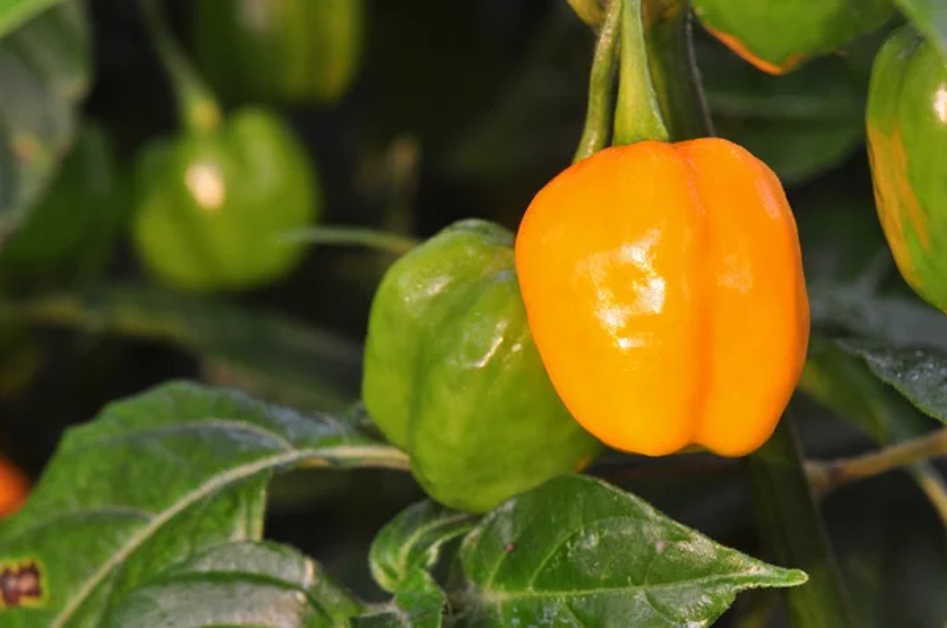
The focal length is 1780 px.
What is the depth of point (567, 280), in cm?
22.3
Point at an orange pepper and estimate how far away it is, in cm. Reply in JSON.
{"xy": [668, 294], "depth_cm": 22.0}
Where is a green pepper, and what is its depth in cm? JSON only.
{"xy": [464, 374], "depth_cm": 24.9}
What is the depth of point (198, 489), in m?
0.289
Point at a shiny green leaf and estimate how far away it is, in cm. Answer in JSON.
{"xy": [414, 542], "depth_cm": 26.7}
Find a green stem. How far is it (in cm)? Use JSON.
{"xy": [355, 239], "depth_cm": 31.0}
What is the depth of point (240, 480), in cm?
28.8
